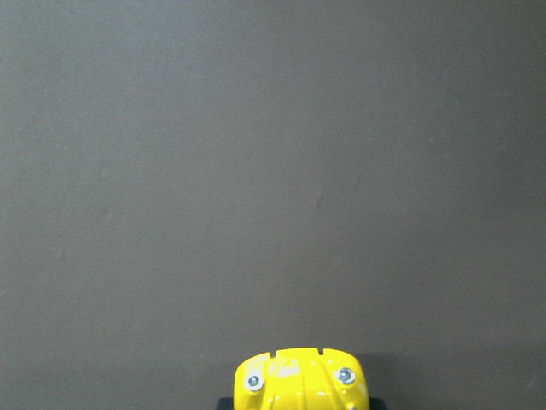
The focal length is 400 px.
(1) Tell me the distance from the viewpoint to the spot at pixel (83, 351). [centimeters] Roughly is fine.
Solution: 19 cm
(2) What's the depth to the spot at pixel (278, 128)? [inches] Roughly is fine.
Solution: 8 in
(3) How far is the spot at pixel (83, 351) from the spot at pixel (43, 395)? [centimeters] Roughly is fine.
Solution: 3 cm
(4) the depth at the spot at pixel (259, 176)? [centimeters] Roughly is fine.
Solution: 19 cm
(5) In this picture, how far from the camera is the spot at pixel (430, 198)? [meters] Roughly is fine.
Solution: 0.19 m
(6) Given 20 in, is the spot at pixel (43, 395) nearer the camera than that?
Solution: Yes
